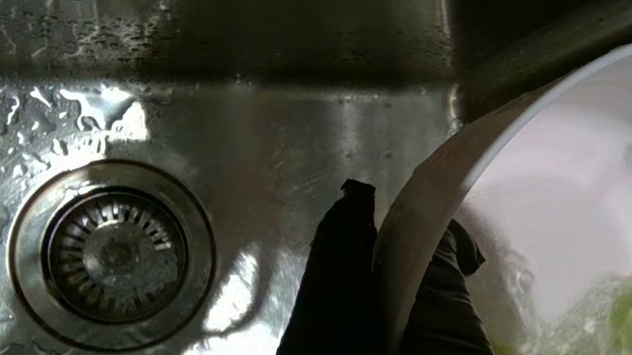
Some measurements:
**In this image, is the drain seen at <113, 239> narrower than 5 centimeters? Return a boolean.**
false

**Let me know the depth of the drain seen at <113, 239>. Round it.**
about 33 centimeters

